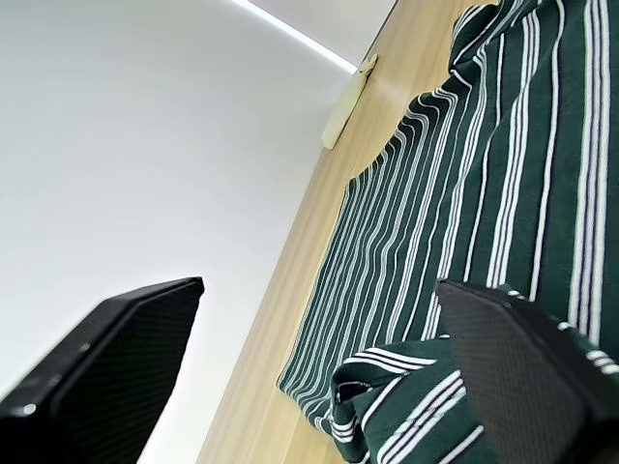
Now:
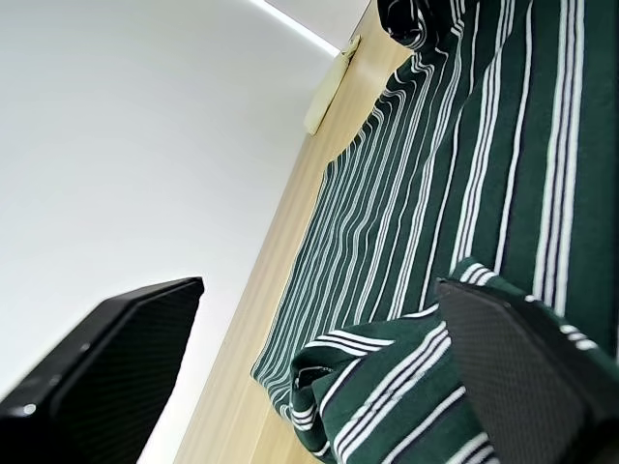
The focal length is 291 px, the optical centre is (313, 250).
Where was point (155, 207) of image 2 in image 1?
[177, 220]
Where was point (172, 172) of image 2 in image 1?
[194, 187]
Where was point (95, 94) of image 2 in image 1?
[122, 113]
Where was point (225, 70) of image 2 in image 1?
[245, 88]
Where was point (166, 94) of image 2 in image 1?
[189, 112]
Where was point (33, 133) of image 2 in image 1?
[64, 151]
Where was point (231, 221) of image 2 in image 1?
[249, 234]
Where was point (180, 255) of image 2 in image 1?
[200, 267]
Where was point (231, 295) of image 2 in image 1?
[248, 306]
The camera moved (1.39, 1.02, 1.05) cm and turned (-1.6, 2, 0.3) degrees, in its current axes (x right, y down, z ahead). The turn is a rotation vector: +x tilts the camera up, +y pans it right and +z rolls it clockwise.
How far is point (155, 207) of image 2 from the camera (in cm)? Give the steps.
Match in image 1: (177, 220)
Lens distortion: small
With the camera's turn undone = (177, 220) rotated by (1.6, -2, -0.3) degrees = (164, 212)
Shift in x = 164 - 155 = 9 px, too small to triangulate
Depth by eye ≈ 63.2 cm
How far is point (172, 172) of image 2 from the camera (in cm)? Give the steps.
Match in image 1: (194, 187)
Lens distortion: small
With the camera's turn undone = (194, 187) rotated by (1.6, -2, -0.3) degrees = (181, 178)
Shift in x = 181 - 172 = 9 px, too small to triangulate
Depth by eye ≈ 65.7 cm
